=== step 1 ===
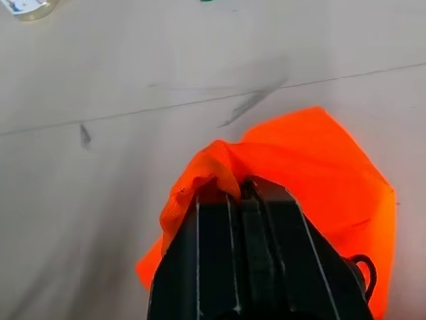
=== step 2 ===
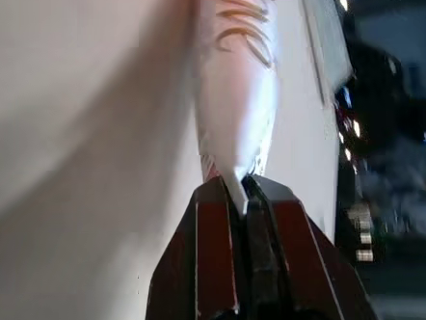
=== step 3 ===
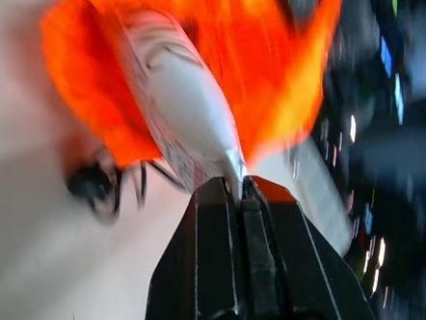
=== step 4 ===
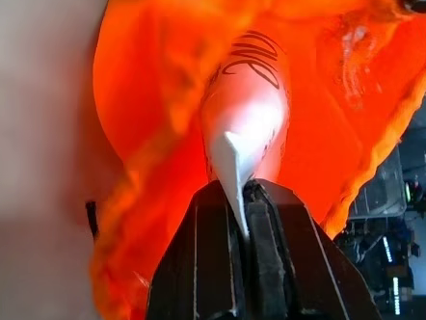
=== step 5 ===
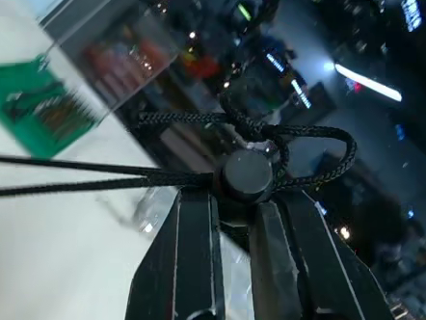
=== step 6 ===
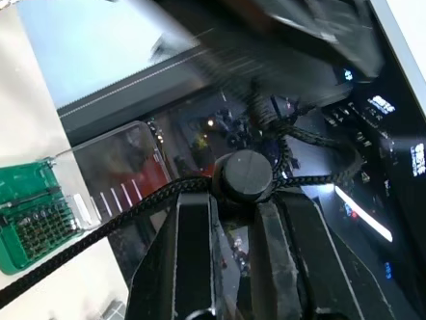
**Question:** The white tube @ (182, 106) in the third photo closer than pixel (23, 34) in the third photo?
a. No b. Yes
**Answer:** b

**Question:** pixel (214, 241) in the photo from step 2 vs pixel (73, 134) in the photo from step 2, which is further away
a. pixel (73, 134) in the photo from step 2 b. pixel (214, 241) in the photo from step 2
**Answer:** a

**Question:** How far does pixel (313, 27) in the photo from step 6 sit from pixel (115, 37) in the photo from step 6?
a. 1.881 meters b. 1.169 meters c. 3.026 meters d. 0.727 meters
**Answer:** d

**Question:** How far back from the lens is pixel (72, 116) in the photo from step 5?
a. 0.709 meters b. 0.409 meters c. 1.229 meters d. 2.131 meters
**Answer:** b

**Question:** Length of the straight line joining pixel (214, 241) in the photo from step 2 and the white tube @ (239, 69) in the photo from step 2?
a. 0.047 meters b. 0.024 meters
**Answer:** a

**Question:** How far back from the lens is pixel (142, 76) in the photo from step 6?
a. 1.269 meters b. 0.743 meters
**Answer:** b

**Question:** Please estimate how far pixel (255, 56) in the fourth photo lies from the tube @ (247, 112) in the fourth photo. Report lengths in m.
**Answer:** 0.018 meters.

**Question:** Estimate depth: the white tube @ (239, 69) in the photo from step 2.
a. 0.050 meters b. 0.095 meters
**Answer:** b

